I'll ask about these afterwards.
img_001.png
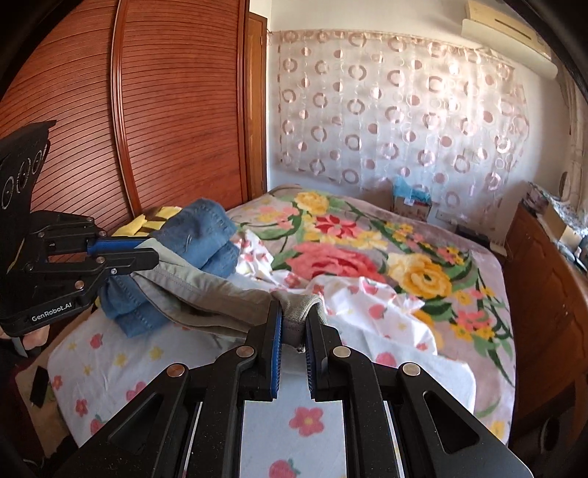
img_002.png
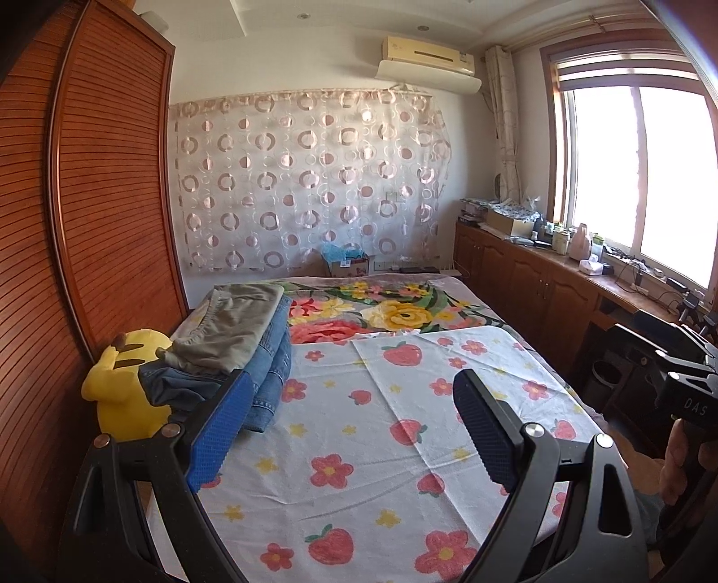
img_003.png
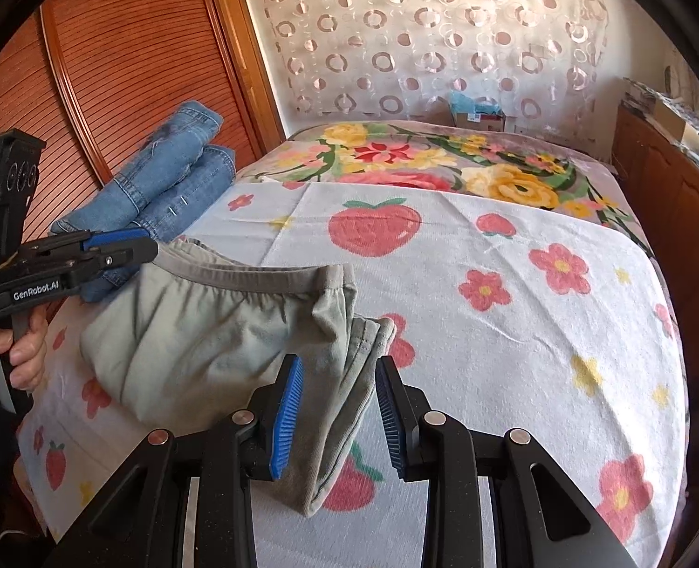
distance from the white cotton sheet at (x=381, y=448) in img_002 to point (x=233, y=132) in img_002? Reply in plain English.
Estimated: 224.7 cm.
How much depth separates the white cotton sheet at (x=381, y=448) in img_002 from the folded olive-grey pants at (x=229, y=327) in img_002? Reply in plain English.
Close to 7.0 cm.
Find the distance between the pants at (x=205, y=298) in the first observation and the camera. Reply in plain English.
It's roughly 15.9 cm from the lens.
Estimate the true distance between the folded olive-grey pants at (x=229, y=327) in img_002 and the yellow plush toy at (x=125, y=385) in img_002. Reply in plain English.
roughly 33.7 cm
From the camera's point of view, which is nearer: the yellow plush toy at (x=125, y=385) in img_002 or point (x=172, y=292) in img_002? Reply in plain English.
The yellow plush toy at (x=125, y=385) in img_002 is nearer the lens.
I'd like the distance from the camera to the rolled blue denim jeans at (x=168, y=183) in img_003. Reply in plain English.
About 24.7 cm.
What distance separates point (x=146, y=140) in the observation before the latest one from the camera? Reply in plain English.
About 76.8 cm from the camera.
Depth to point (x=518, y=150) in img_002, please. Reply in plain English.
Depth: 174.9 cm.
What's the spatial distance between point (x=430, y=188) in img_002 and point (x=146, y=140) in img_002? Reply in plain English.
approx 207.8 cm
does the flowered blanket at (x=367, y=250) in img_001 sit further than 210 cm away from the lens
no
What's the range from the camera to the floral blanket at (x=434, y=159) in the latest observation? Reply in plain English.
Looks like 85.8 cm.
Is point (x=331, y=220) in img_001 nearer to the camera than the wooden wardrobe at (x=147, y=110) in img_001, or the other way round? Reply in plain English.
Looks like the wooden wardrobe at (x=147, y=110) in img_001.
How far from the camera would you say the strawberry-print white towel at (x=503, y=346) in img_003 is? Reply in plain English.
It's 16.5 cm away.
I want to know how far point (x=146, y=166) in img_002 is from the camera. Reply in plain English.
Its depth is about 81.5 cm.
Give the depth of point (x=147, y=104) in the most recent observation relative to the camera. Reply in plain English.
The camera is 63.9 cm from point (x=147, y=104) in the most recent observation.
